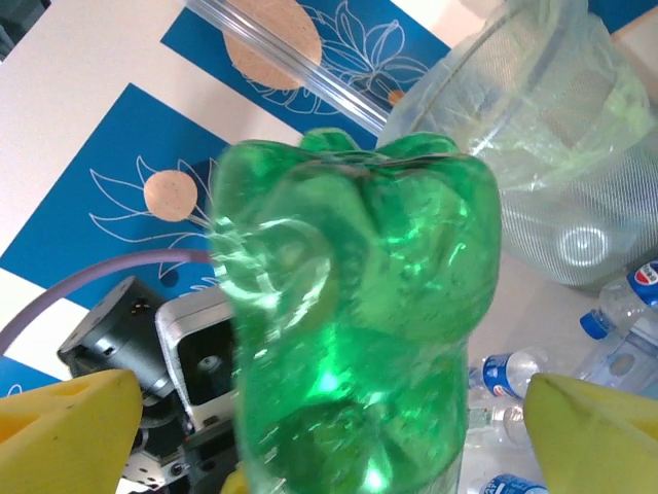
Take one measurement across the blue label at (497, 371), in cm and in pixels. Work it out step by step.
Physical size ≈ 4.8 cm
Endpoints: (495, 355), (502, 395)
Size in pixels = √((502 - 495)² + (395 - 355)²) = 41 px
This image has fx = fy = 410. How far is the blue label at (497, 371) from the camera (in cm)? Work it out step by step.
Distance from the camera = focal length · physical size / size in pixels = 410 · 4.8 / 41 = 48.0 cm
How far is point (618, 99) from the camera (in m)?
0.36
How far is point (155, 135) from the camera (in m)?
0.79
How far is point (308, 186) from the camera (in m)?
0.07
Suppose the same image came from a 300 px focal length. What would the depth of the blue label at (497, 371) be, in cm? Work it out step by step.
Distance from the camera = focal length · physical size / size in pixels = 300 · 4.8 / 41 = 35.1 cm
